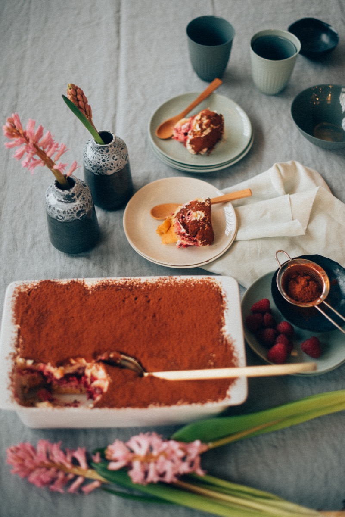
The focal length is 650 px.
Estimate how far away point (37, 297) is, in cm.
83.7
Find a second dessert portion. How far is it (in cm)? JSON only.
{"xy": [189, 225], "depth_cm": 93.0}
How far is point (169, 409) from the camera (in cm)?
77.1
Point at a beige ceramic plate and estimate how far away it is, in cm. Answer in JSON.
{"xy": [149, 225], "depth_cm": 97.1}
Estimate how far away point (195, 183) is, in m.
1.010
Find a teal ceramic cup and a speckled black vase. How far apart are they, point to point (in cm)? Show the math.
Teal ceramic cup: at (273, 59), depth ≈ 112.1 cm
Speckled black vase: at (108, 171), depth ≈ 92.8 cm
Difference in the image plane ≈ 34.5 cm
Depth difference = 112.1 - 92.8 = 19.3 cm
Distance = sqrt(difference in the image plane^2 + depth difference^2) = sqrt(34.5^2 + 19.3^2) = 39.5 cm
